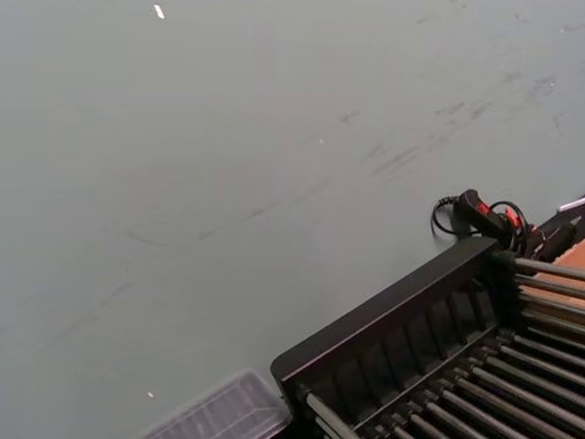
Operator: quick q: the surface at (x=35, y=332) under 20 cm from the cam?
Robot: Nope.
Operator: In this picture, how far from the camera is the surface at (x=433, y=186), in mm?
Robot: 495 mm.
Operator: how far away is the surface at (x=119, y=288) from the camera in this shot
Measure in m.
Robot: 0.384 m.
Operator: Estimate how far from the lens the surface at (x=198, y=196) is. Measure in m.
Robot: 0.391 m.
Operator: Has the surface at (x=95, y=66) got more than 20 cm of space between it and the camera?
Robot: Yep.
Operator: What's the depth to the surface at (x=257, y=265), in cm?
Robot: 42.6 cm.
